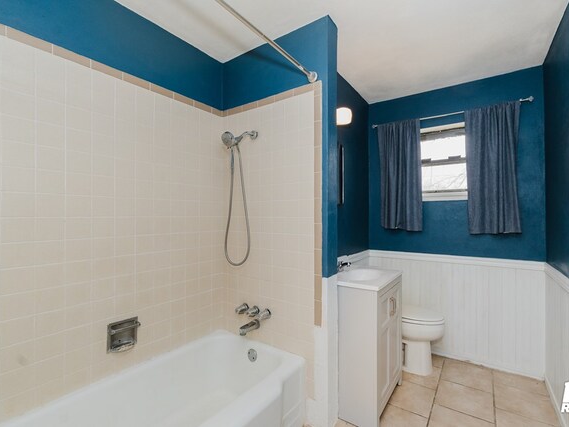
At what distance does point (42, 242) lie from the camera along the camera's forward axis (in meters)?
1.30

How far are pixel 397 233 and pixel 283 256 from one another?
1472mm

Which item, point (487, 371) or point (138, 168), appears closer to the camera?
point (138, 168)

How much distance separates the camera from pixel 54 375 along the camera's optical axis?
4.37 feet

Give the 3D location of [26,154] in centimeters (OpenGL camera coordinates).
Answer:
(-111, 25, -126)

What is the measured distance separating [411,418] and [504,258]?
4.84 feet

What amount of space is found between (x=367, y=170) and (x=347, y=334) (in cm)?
172

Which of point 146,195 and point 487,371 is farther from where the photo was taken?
point 487,371

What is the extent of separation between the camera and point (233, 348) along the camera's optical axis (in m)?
1.93

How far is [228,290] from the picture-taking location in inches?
82.2

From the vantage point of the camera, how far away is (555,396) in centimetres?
173

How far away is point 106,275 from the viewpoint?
150 cm

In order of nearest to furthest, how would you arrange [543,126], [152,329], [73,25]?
[73,25] < [152,329] < [543,126]

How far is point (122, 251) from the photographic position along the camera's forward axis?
1.56 meters

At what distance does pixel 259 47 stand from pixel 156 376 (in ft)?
7.10

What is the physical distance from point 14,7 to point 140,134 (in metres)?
0.66

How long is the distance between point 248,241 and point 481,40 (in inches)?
82.7

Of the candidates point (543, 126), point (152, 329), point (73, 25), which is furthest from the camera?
point (543, 126)

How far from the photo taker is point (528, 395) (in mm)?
1875

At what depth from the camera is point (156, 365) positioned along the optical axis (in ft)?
5.38

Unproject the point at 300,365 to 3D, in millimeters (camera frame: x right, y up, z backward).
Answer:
(98, -888, -1624)

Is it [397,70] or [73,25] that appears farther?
[397,70]

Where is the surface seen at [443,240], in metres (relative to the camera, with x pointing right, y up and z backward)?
(1.47, -0.25, -2.50)
